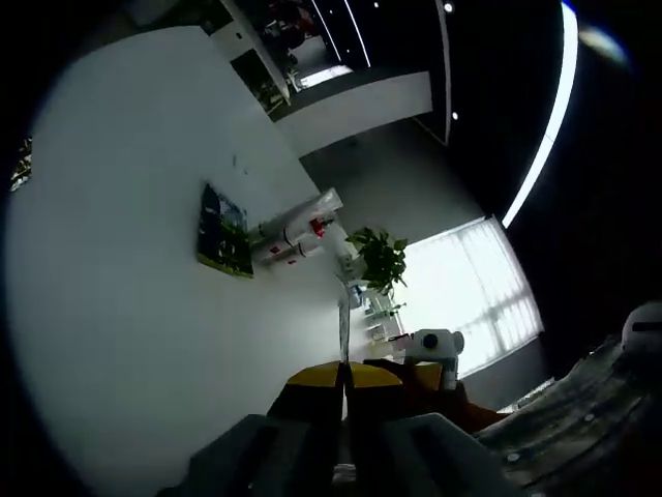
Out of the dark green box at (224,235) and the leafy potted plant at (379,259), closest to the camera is the dark green box.
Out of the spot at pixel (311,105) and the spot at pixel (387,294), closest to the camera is the spot at pixel (387,294).
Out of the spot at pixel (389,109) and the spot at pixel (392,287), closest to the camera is the spot at pixel (392,287).
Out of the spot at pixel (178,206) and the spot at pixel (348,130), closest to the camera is the spot at pixel (178,206).
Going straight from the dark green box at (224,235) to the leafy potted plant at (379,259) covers 90.3cm.
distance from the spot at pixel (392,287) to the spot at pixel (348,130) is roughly 230.3cm
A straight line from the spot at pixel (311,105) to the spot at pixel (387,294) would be 227.5cm long.
